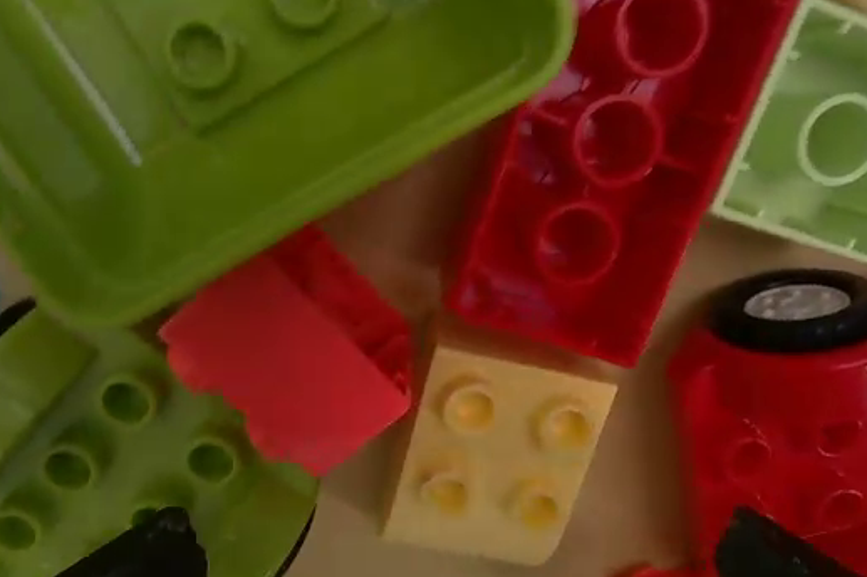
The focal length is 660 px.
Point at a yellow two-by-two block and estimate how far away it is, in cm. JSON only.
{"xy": [498, 457], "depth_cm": 11.8}
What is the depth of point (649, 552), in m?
0.146
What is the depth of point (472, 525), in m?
0.122
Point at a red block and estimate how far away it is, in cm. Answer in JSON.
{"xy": [606, 153], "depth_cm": 9.8}
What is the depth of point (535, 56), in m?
0.073
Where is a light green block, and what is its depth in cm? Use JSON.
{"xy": [841, 135], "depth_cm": 9.9}
